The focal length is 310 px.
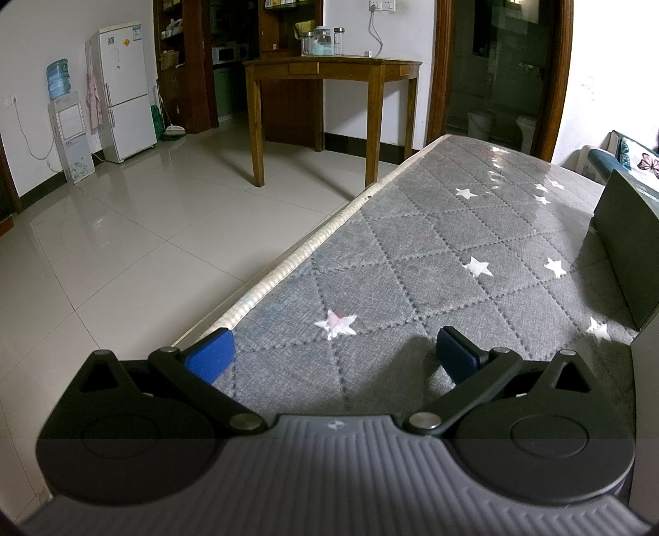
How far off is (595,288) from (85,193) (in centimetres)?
297.7

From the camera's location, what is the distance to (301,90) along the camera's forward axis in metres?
2.273

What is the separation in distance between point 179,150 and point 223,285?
6.906 feet

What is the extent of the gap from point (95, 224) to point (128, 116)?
1.499m

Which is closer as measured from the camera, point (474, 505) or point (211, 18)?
point (474, 505)

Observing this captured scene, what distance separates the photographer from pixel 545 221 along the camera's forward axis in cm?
27.2

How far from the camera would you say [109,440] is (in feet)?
0.146

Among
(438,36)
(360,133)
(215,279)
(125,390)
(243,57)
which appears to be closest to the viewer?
(125,390)

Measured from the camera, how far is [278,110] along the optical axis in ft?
8.245

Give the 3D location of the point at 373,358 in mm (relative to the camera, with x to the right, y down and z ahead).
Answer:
(21, 50, 157)

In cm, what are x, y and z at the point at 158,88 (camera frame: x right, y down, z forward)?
(-209.0, -208.2, 281.2)

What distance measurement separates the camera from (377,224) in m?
0.257

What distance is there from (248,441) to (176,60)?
397.6 cm

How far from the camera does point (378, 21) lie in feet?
5.242

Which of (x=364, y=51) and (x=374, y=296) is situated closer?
(x=374, y=296)

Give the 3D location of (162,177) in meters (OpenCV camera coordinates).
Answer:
(-1.331, -0.663, 2.070)

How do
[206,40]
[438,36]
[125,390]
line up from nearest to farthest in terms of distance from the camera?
1. [125,390]
2. [438,36]
3. [206,40]

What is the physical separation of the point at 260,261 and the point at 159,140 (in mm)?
2694

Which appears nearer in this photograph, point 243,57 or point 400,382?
point 400,382

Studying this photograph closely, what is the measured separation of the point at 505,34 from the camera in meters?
2.546

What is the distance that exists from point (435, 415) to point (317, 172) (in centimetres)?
214.3

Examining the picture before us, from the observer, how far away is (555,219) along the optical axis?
277mm

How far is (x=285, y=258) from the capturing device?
0.219 m
